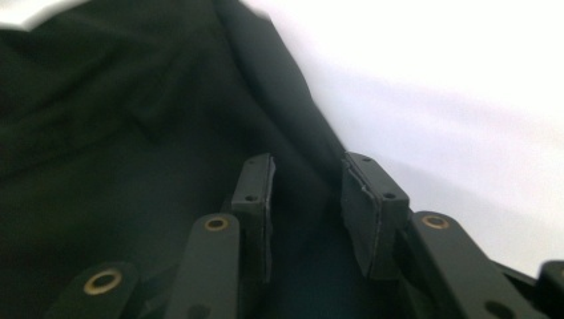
How big is the depth gap between the cloth at 100,133 and point 353,223 in centimetres? 6 cm
Is it point 534,237 or point 374,301 that's closer to the camera? point 374,301
Of point 43,233 and point 407,169, which one is farther from the camera? point 407,169
how far away is point 452,75 from the camera in this shot
Use centimetres. 16 cm
How far apart, point to point, are point 43,233 and the cloth at 100,133 in centimetres? 5 cm
Could you work out the distance between point 407,169 and point 534,237 in centimetres? 6 cm
So how far away from us is point 27,148 in this picture in centimetres? 14 cm
